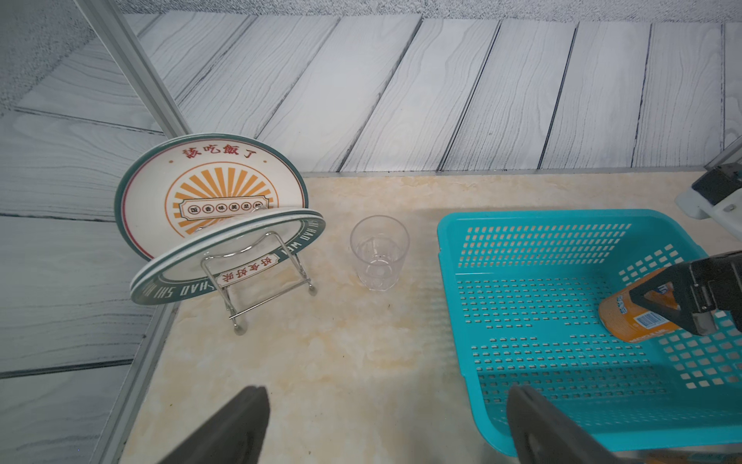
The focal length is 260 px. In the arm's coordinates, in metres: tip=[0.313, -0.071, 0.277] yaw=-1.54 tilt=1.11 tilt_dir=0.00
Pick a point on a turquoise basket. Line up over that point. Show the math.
Turquoise basket: pixel (531, 268)
Spot straight below the gripper: (369, 432)
Error right in the image ~ 0.262 m
Error up in the image ~ 0.206 m
Image right, in the arm's axes = (cos(yaw), sin(yaw)) = (cos(-1.54), sin(-1.54)) = (0.031, -1.000)
Image up, in the arm's axes = (-sin(yaw), cos(yaw)) = (1.000, 0.031)
Move = error right * image right + error up * image up = 0.262 * (0.031, -1.000) + 0.206 * (1.000, 0.031) = (0.214, -0.256) m
Target = tip + move = (0.313, -0.071) + (0.214, -0.256) = (0.527, -0.327) m
Length of the move = sqrt(0.214**2 + (-0.256)**2) = 0.334 m
Lined up already (within 0.02 m)? 0.334 >= 0.02, so no
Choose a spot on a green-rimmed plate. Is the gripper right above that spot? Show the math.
Green-rimmed plate: pixel (202, 179)
Spot straight below the gripper: (369, 432)
Error right in the image ~ -0.194 m
Error up in the image ~ 0.214 m
Image right, in the arm's axes = (cos(yaw), sin(yaw)) = (cos(-1.54), sin(-1.54)) = (0.031, -1.000)
Image up, in the arm's axes = (-sin(yaw), cos(yaw)) = (1.000, 0.031)
Move = error right * image right + error up * image up = -0.194 * (0.031, -1.000) + 0.214 * (1.000, 0.031) = (0.208, 0.201) m
Target = tip + move = (0.313, -0.071) + (0.208, 0.201) = (0.521, 0.130) m
Length of the move = sqrt(0.208**2 + 0.201**2) = 0.289 m
Lined up (within 0.02 m)? 0.289 >= 0.02, so no
